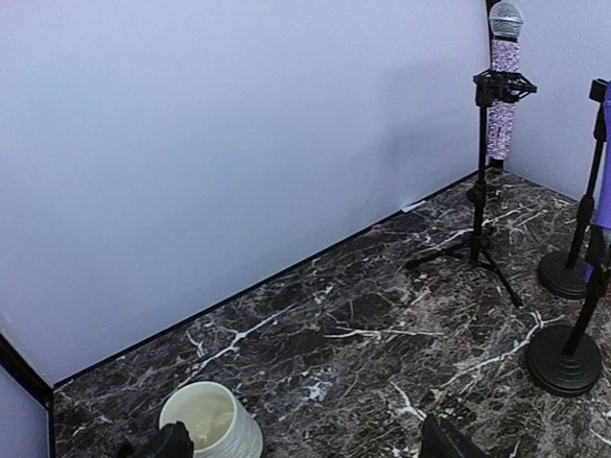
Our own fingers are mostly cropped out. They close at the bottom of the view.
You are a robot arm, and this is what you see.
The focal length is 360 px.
Vertical offset of the ribbed cream mug at (226,451) w.r.t. gripper axis, tool frame.
[A] 9.0 in up [B] 9.0 in down
B
would 10 in of forward travel leave the gripper short of the ribbed cream mug at (226,451)
[A] No [B] Yes
A
How much left-right adjustment before the fingers are lined up with the ribbed cream mug at (226,451)?
[A] 3.0 in to the right [B] 3.0 in to the left
B
